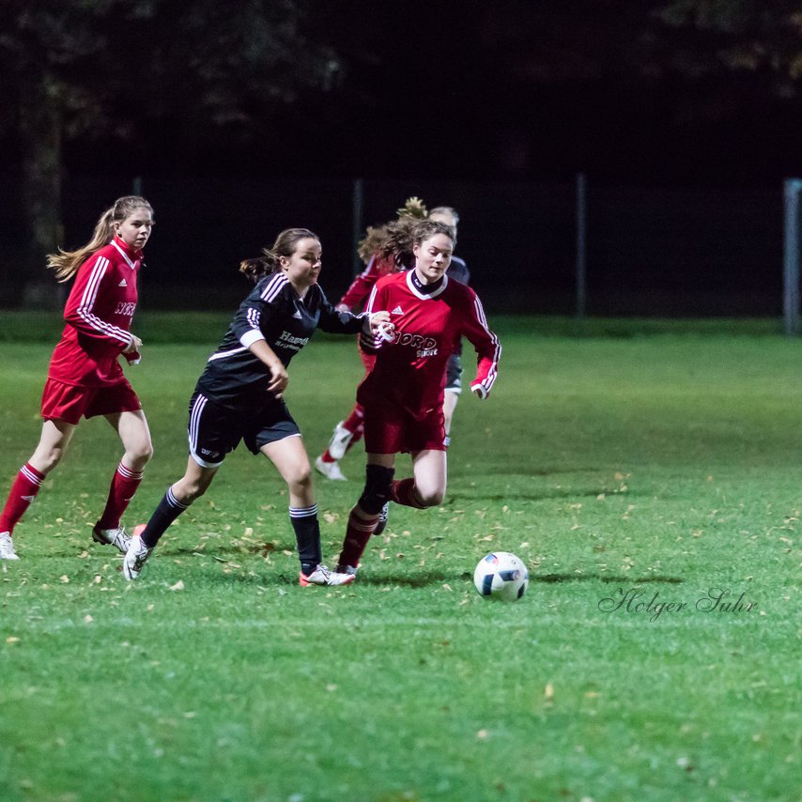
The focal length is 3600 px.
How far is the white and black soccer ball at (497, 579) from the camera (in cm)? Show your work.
Endpoints: (473, 575), (529, 575)
Actual span ≈ 23.8 cm
Span in pixels = 529 − 473 = 56 px
Distance = focal length × actual span ÷ span in pixels = 3600 × 23.8 ÷ 56 = 1530.0 cm
